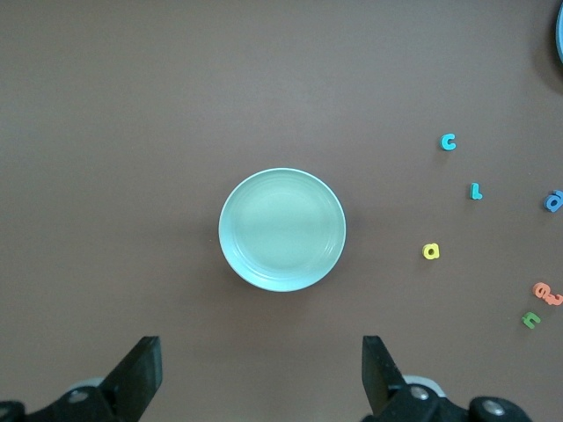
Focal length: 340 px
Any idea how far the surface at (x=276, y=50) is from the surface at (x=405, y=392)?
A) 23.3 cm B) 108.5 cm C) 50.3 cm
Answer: C
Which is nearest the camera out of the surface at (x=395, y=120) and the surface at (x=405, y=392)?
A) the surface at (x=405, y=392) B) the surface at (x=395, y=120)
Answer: A
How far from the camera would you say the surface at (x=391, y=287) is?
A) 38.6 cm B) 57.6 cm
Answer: B
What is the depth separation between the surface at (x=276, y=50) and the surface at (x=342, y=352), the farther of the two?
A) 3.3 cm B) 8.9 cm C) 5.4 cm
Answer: B
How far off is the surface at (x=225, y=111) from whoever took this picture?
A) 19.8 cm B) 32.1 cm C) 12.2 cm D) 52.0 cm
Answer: D
